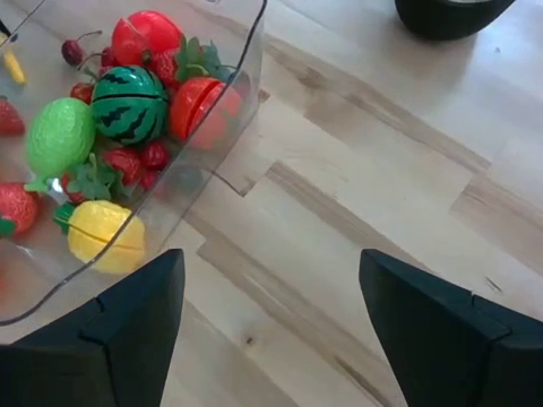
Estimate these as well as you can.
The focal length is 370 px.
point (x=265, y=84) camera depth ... 331 mm
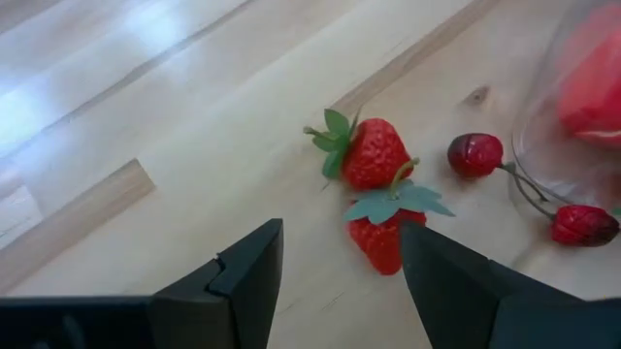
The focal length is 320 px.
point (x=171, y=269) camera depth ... 147 mm
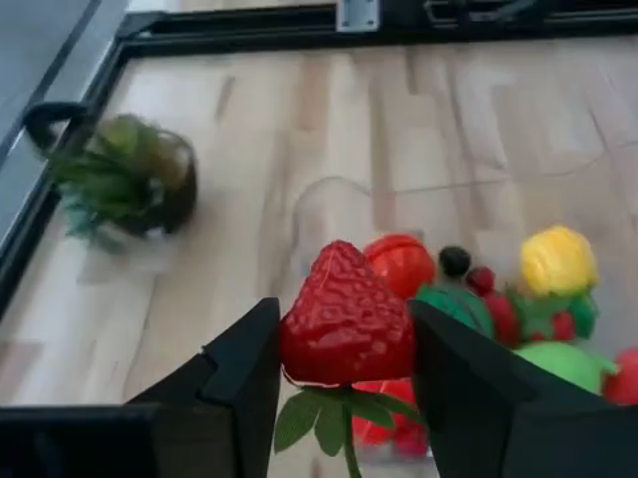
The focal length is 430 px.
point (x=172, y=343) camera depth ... 336 mm
